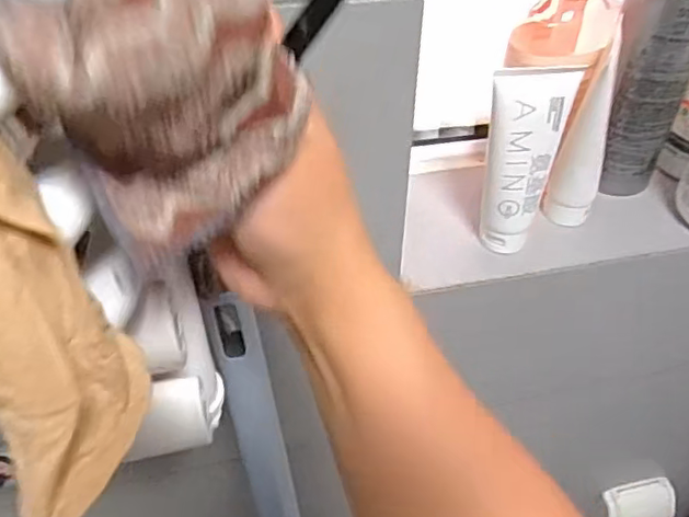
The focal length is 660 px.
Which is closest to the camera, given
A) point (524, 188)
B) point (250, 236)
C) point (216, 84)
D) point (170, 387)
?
point (216, 84)

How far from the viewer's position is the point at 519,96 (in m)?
0.41

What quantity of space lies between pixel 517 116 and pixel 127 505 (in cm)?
59.8

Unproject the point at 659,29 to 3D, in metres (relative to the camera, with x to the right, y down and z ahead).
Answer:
(0.219, -0.160, 0.439)

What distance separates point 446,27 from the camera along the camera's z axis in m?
0.53

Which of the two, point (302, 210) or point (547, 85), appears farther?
point (547, 85)

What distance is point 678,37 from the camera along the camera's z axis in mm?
436

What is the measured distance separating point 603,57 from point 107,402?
15.49 inches

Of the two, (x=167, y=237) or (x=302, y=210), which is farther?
(x=302, y=210)

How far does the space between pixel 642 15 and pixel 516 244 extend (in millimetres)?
184

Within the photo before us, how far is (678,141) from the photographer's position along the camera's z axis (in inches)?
20.37

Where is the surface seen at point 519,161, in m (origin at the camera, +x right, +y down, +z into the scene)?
(0.118, -0.066, 0.436)

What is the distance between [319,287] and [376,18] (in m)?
0.14

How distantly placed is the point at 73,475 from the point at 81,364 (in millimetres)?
29

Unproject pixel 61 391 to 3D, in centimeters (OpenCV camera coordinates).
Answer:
(-6.5, 3.1, 16.1)

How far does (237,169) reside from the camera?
20.2 centimetres

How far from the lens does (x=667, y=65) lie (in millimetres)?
449

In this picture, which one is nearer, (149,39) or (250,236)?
(149,39)

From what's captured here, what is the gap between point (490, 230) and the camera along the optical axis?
480mm

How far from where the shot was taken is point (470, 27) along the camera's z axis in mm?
523

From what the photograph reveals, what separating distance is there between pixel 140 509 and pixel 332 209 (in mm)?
619

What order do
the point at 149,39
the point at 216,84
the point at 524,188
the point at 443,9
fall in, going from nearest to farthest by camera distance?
the point at 149,39 < the point at 216,84 < the point at 524,188 < the point at 443,9

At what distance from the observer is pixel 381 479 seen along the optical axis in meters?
0.25
